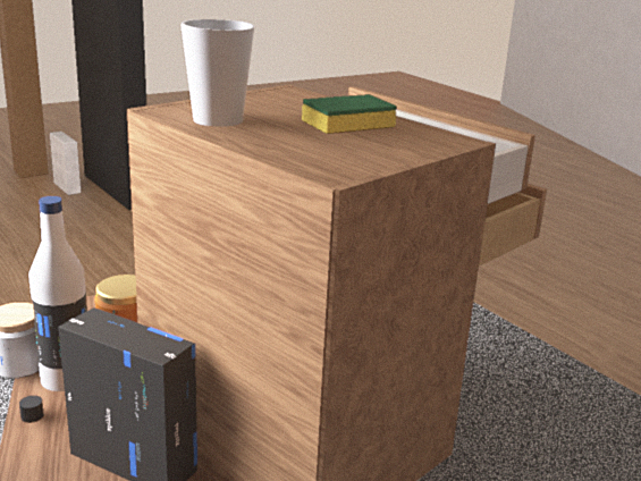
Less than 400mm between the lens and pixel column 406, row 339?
No
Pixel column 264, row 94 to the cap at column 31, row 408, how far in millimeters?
Approx. 559mm
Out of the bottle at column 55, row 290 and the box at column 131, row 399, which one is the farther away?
The bottle
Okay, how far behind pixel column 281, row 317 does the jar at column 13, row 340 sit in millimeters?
Approx. 356mm
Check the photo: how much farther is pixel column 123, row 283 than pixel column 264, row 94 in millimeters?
Approx. 183mm
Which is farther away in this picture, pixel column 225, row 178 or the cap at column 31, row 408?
The cap at column 31, row 408
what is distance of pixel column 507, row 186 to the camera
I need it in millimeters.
Approx. 1010mm
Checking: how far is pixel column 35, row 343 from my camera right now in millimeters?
Approx. 1225mm
